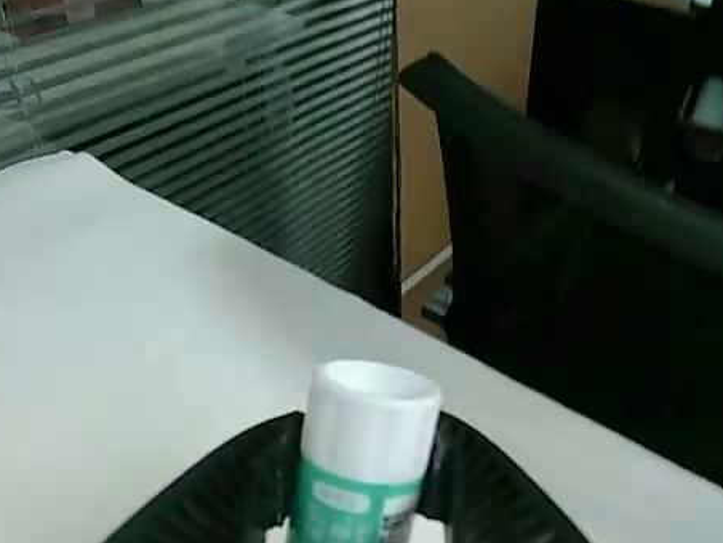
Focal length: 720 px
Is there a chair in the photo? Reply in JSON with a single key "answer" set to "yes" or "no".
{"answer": "yes"}

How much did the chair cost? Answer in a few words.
Can't tell from the photo.

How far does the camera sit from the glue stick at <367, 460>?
12.1 cm

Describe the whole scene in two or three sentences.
A black gripper holds a white and green tube, like a glue stick, over a pale table. Beyond the table are a dark office chair, a tan wall and a window or glass panel with horizontal blinds.

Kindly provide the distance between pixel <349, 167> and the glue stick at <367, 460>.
109.1 cm

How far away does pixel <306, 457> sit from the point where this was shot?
12.6 cm

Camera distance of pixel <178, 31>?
84.5 cm

